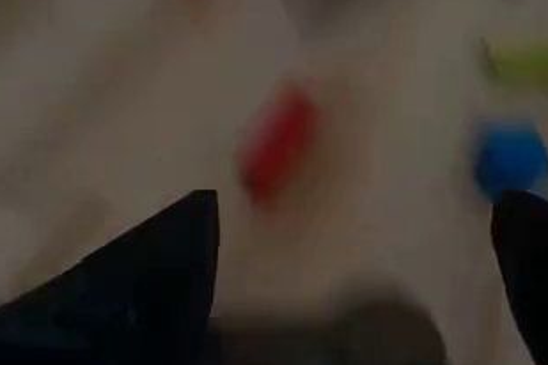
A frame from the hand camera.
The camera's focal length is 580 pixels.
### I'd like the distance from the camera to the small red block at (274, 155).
31.0 centimeters

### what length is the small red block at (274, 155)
6.8 centimeters

